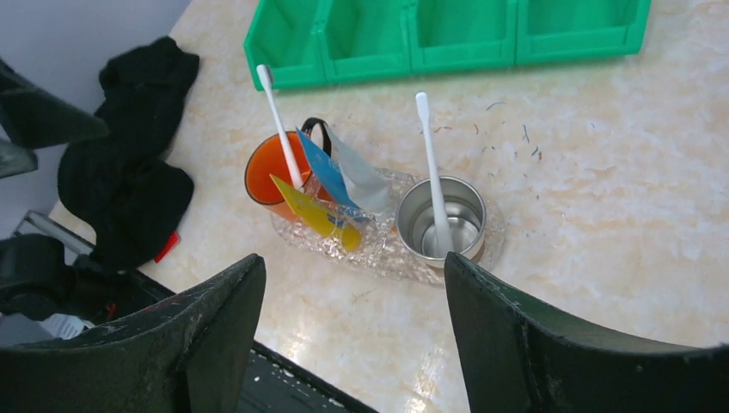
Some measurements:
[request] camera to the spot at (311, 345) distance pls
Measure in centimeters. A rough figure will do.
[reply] about 41 centimeters
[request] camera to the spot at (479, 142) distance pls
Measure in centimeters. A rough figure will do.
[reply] about 43 centimeters
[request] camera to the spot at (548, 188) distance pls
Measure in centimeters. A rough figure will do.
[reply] about 39 centimeters
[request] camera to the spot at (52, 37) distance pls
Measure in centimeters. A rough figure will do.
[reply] about 64 centimeters
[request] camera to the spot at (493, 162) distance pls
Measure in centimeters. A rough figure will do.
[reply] about 42 centimeters
